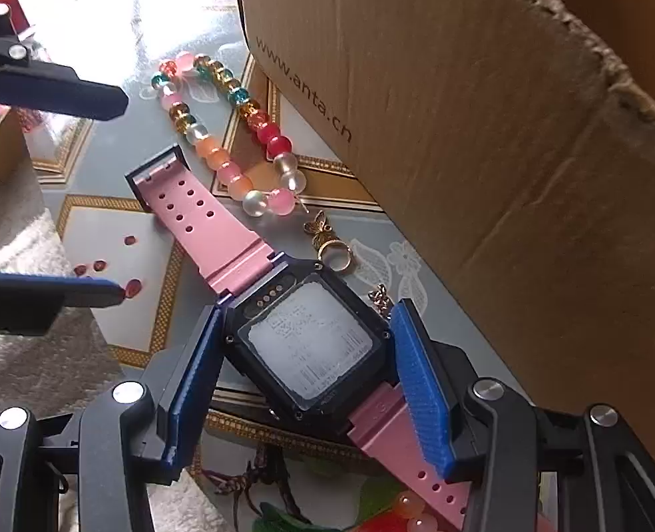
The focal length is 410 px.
Locate a small charm with one point. (Use "None" if it's out of view.)
=> (333, 250)
If I'm looking through this camera, how far away is the cardboard box @ (510, 107)? A rough figure will do. (Use "None" if it's out of view.)
=> Estimated at 3 inches.
Point to a pink watch. (Use "None" if it's out of view.)
=> (310, 353)
